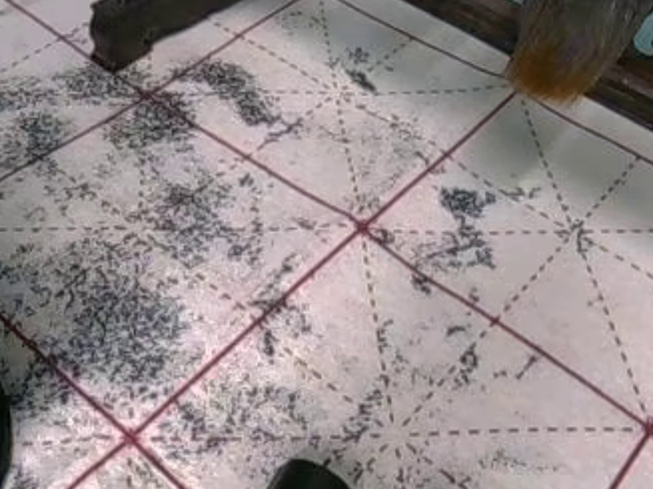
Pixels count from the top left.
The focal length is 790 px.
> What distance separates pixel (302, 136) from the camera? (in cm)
28.2cm
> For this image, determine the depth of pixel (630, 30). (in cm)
19.5cm
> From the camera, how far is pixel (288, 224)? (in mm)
254mm
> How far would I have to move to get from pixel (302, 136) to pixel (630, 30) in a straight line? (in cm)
11.7cm
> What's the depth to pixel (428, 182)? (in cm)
27.4cm
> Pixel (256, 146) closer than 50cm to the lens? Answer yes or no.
yes
